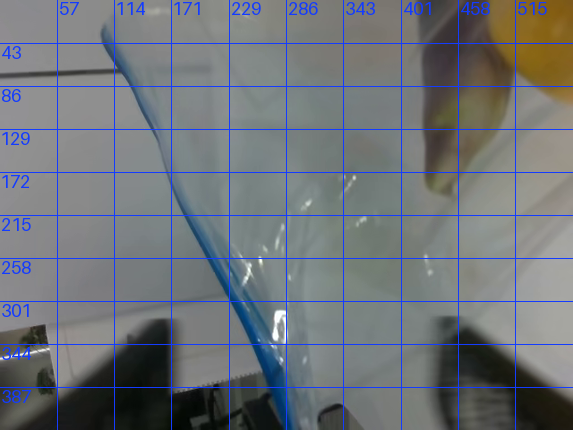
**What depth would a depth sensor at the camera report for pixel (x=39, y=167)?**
57.6 centimeters

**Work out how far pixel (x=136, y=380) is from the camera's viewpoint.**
8.9 centimeters

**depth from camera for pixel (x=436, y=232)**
29.5 centimeters

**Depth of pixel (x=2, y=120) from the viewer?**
54.3 centimeters

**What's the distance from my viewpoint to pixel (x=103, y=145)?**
58.1 centimeters

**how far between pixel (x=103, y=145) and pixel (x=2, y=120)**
9.6 centimeters

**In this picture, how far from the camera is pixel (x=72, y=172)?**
58.7 centimeters

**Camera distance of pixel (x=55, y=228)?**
61.6 centimeters

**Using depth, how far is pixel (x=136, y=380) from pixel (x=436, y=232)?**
23.2 centimeters

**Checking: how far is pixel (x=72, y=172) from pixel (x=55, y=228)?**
7.4 centimeters

